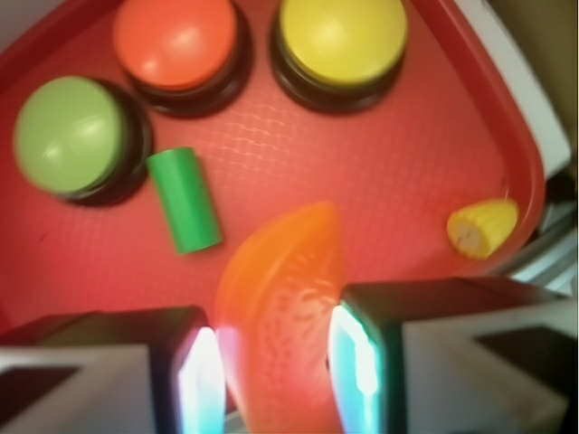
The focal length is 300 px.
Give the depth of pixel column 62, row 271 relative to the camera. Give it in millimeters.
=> About 207 millimetres.
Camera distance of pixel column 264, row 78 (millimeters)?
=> About 199 millimetres.
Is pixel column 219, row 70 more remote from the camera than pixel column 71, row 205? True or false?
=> False.
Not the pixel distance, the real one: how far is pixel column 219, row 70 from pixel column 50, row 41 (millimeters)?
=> About 138 millimetres.
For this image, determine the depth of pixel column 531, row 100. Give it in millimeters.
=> About 198 millimetres.
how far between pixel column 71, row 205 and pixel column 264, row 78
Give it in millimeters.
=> About 163 millimetres.
